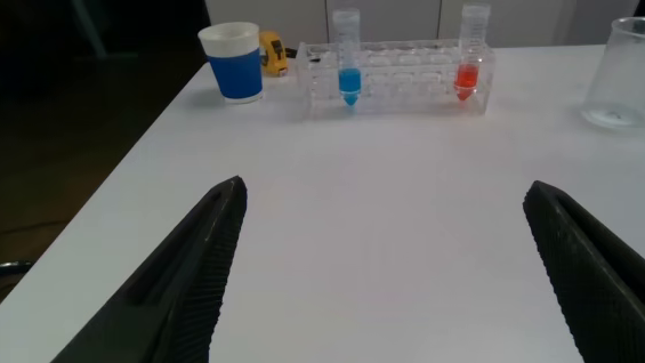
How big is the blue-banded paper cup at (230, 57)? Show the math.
True span: about 10.6 cm
Opposite edges: (228, 23), (233, 102)
Span in the image = sqrt((233 - 228)^2 + (102 - 23)^2) = 79 px
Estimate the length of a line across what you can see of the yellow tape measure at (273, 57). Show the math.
True span: about 6.7 cm
Opposite edges: (272, 30), (274, 75)
Span in the image = sqrt((274 - 272)^2 + (75 - 30)^2) = 45 px
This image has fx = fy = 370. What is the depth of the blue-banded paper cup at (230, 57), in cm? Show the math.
Distance = focal length * true span / span in the image = 370 * 10.6 / 79 = 49.6 cm
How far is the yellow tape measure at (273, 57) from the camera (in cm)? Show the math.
Distance = focal length * true span / span in the image = 370 * 6.7 / 45 = 55.1 cm
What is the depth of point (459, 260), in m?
0.285
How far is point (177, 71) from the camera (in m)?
2.650
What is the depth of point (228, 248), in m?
0.100
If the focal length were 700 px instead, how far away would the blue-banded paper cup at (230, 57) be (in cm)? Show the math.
Distance = focal length * true span / span in the image = 700 * 10.6 / 79 = 93.9 cm
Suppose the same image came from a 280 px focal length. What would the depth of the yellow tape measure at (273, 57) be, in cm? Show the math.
Distance = focal length * true span / span in the image = 280 * 6.7 / 45 = 41.7 cm
